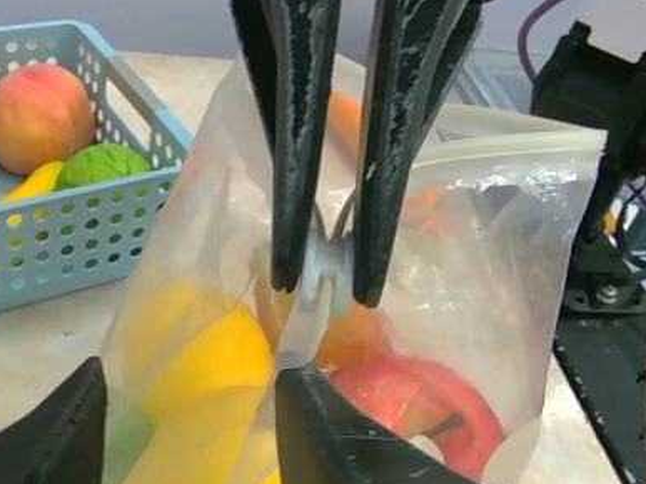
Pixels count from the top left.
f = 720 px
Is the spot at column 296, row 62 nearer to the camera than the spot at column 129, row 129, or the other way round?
The spot at column 296, row 62
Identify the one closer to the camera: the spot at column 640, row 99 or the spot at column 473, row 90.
The spot at column 640, row 99
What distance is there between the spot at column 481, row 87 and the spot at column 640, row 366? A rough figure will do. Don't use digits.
Three hundred sixty-four millimetres
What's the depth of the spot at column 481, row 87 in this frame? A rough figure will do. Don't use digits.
Seven hundred sixty-six millimetres
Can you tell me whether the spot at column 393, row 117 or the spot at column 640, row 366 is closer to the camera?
The spot at column 393, row 117
